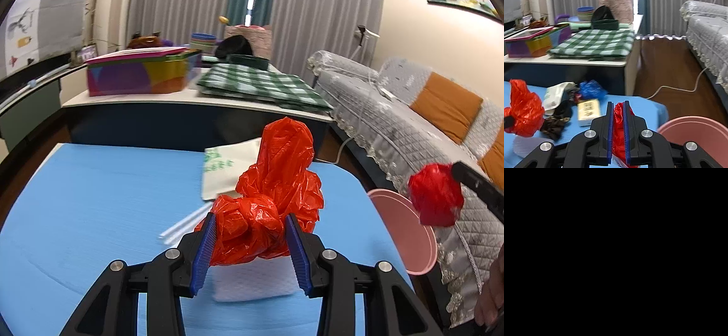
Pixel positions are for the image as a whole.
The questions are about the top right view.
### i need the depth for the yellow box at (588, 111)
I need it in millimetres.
From the lens, the yellow box at (588, 111) is about 327 millimetres away.

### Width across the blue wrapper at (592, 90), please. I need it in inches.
The physical width of the blue wrapper at (592, 90) comes out to 2.0 inches.

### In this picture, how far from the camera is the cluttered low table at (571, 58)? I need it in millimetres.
The cluttered low table at (571, 58) is at a depth of 419 millimetres.

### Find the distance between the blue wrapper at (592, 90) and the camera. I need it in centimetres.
Relative to the camera, the blue wrapper at (592, 90) sits at a depth of 36.5 centimetres.

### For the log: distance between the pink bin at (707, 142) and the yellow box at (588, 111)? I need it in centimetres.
The 3D distance between the pink bin at (707, 142) and the yellow box at (588, 111) comes to 36.3 centimetres.

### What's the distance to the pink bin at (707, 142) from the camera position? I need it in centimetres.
The pink bin at (707, 142) lies at roughly 33.7 centimetres from the camera.

